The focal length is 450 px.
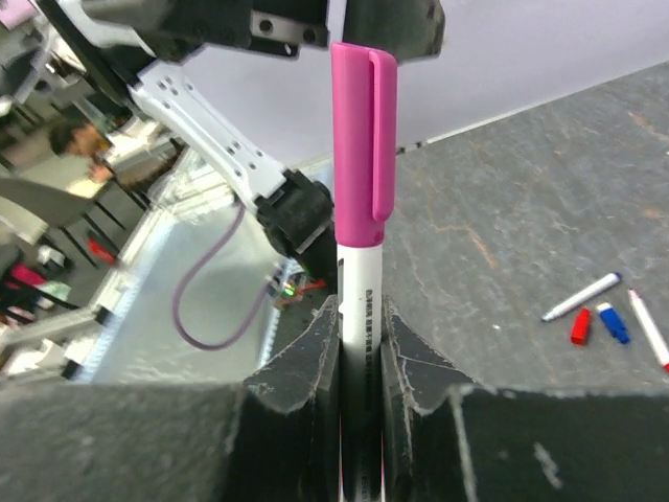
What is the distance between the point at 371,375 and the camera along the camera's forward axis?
0.11 metres

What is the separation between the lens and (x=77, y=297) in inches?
111.29

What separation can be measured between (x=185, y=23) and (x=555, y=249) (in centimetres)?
42.3

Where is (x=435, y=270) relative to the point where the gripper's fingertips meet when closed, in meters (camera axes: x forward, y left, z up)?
(0.387, -0.113, -0.006)

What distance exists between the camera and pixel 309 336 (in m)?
0.11

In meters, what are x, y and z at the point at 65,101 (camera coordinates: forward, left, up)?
(0.855, 0.488, 0.272)

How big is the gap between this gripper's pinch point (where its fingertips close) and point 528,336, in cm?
33.1

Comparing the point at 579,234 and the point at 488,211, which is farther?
the point at 488,211

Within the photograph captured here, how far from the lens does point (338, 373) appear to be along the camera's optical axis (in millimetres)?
107

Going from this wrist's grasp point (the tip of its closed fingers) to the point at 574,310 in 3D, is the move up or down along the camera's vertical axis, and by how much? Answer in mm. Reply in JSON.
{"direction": "down", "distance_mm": 39}

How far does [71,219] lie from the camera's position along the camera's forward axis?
8.865 ft

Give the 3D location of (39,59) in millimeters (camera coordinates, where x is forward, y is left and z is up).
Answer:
(662, 413, 270)

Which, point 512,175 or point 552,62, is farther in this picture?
point 552,62

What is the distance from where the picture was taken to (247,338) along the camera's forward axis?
2.019 ft

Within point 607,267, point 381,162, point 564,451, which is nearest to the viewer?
point 564,451

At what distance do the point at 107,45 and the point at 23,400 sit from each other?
1.795ft

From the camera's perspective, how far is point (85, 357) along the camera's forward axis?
78.7cm

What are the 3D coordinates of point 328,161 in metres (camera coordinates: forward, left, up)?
(0.839, 0.008, 0.165)

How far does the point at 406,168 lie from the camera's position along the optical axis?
2.329ft

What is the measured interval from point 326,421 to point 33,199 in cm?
300.8

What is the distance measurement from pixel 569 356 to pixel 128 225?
3.06m

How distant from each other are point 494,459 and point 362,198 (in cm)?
6.9

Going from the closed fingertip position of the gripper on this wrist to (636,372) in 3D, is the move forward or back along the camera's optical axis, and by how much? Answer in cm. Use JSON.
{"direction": "forward", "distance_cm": 20.4}

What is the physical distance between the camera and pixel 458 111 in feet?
2.50

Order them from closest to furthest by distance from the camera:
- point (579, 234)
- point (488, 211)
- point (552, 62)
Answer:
point (579, 234)
point (488, 211)
point (552, 62)

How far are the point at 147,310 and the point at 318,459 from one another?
0.78m

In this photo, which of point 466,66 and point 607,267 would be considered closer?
point 607,267
